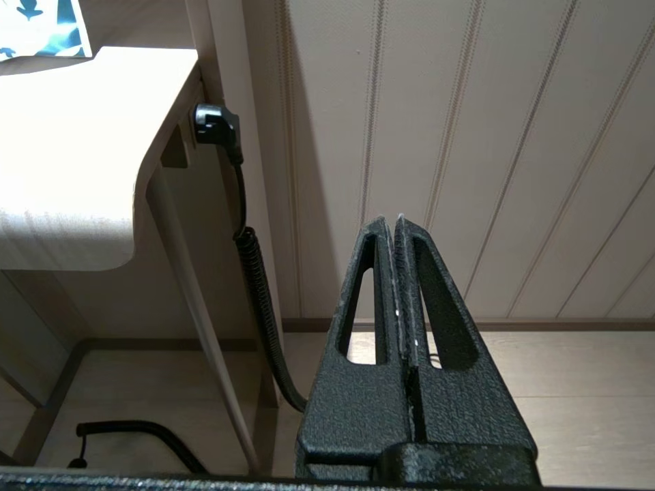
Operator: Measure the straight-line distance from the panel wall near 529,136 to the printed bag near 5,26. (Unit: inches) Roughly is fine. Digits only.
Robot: 26
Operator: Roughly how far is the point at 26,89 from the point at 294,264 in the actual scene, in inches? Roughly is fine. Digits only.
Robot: 26
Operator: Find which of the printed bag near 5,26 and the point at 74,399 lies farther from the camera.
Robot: point at 74,399
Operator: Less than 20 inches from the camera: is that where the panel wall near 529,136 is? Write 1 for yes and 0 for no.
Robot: 0
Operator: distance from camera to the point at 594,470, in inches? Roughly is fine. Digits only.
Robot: 35
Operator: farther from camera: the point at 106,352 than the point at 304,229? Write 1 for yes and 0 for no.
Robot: 1
